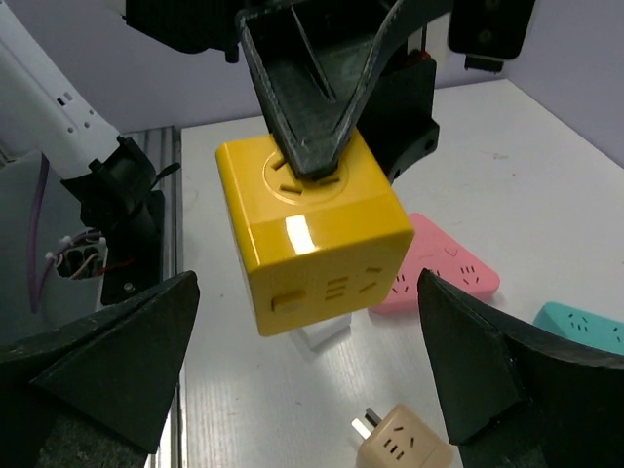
With a left-right mirroring error, which side of the gripper would the plug seen at [400, 441] show up on in the camera image, left or right? Answer in JSON. -> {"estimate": "left"}
Reading the picture as a north-up map, is the plug seen at [400, 441] further south than the yellow cube seen at [324, 244]? Answer in JSON. -> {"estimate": "yes"}
Suppose a cable pulls the yellow cube seen at [324, 244] and the plug seen at [400, 441] toward the lens at the same speed. Does the yellow cube seen at [324, 244] arrive first? Answer in JSON. -> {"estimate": "yes"}
